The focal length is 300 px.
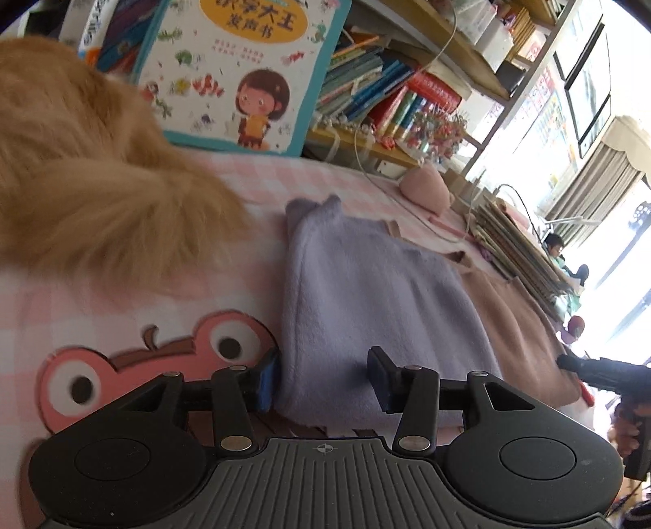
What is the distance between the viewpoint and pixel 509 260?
0.508 m

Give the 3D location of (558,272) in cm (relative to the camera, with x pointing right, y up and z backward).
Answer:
(43.6, 1.6, -45.0)

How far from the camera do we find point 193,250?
18.3 cm

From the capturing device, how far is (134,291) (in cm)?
15.2

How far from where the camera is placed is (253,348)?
0.167 meters

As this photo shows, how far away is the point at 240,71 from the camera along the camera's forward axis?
0.942 feet

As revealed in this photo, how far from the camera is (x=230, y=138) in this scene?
0.323 m

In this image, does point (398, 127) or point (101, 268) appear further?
point (398, 127)

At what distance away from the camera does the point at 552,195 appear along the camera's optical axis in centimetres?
244.3

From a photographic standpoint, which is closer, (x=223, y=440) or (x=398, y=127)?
(x=223, y=440)

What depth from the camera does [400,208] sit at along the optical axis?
456 millimetres

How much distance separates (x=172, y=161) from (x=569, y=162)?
3.146 m

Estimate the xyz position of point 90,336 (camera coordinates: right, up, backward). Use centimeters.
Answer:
(-12.2, -2.8, -11.9)

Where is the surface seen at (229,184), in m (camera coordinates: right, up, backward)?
(-0.096, 0.095, -0.281)

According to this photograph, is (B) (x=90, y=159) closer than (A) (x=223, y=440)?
No

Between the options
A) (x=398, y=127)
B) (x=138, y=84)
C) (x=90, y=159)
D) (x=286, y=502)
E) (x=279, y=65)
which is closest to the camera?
(x=286, y=502)

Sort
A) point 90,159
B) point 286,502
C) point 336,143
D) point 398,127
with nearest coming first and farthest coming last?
point 286,502 < point 90,159 < point 336,143 < point 398,127

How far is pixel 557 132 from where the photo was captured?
144.4cm

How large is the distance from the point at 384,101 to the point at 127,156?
0.509 metres

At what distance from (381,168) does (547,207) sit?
3.157 metres

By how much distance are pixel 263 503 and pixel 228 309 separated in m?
0.146

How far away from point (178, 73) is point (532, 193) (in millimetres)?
2748

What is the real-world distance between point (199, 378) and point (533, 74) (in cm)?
87.2
